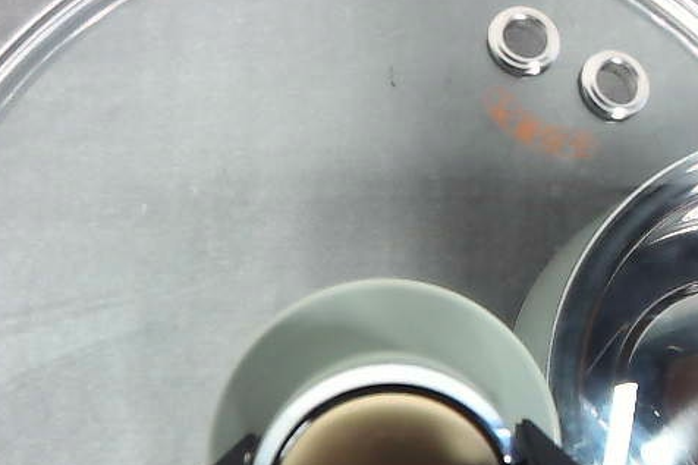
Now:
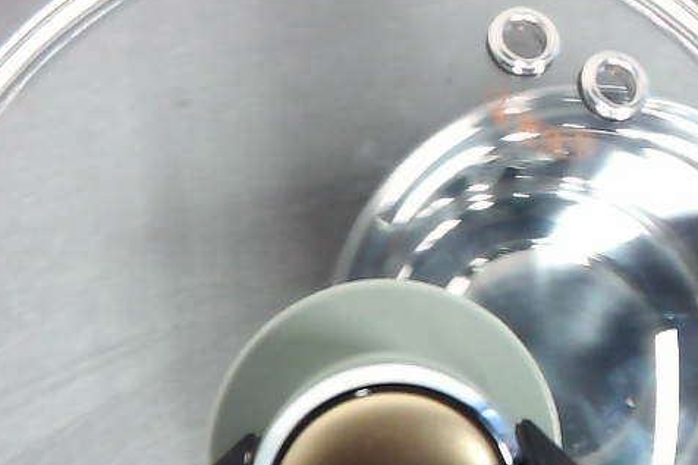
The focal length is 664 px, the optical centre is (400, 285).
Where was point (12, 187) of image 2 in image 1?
[229, 138]
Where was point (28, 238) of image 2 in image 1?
[236, 189]
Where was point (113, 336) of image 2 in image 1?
[297, 295]
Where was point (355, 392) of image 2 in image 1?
moved
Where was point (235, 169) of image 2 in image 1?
[437, 155]
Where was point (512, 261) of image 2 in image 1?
out of view
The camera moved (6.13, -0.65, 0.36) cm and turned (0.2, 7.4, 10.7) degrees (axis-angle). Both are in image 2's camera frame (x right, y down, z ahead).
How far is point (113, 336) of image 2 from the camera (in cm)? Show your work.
Same point in image 1: (297, 295)
Lens distortion: small
Without the rotation = (297, 295) rotated by (-0.2, -7.4, -10.7) degrees = (211, 325)
Parallax in x = 211 - 113 = 98 px
Pixels from centre = 211 - 400 = -189 px
Depth = (focal length · move right - pixels from centre · move ahead) / parallax = (664 · 6.13 - (-189) · 0.36) / 98 = (4070.32 - (-68.04)) / 98 = 4138.36 / 98 = 42.2 cm
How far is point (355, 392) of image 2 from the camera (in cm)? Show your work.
Same point in image 1: it moved, so can't triangulate
Depth ≈ 9.1 cm
